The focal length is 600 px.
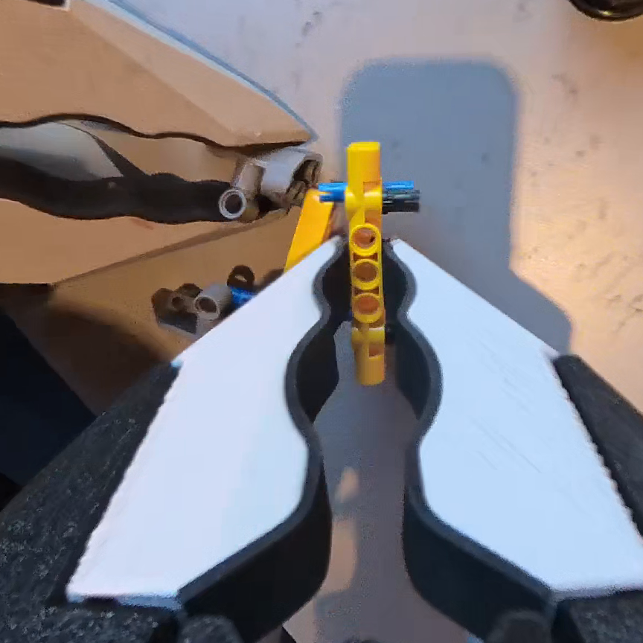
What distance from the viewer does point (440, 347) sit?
0.321ft

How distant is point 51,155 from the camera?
0.565ft

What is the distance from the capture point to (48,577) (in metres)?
0.068

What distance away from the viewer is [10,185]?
0.463ft

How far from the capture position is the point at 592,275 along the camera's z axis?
15.7 centimetres

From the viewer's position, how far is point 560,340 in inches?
6.40

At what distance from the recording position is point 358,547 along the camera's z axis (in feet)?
0.624

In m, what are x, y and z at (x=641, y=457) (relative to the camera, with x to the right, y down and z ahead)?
(0.043, 0.018, 0.076)

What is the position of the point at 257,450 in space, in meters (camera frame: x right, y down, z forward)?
(-0.008, 0.017, 0.081)

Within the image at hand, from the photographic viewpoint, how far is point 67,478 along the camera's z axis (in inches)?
3.12

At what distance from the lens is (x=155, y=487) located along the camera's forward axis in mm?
77
